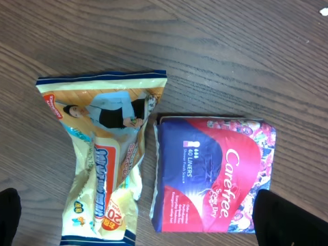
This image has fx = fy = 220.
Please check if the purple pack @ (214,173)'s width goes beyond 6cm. yes
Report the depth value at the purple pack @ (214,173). about 23.1cm
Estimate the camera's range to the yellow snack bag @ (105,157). about 21.0cm
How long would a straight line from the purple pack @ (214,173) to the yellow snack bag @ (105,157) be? about 11.5cm
